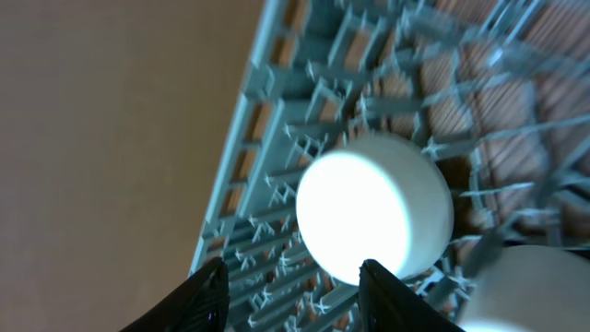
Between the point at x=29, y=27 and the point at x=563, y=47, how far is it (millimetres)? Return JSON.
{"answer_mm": 361}

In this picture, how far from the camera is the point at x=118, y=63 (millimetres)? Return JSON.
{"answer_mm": 267}

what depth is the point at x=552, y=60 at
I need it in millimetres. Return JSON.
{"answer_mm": 188}

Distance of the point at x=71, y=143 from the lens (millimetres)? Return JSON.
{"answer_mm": 283}

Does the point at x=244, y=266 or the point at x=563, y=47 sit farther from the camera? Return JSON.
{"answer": "point at x=244, y=266"}

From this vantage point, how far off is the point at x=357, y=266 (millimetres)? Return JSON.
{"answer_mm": 205}

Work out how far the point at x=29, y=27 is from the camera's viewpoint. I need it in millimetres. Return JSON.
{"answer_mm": 216}

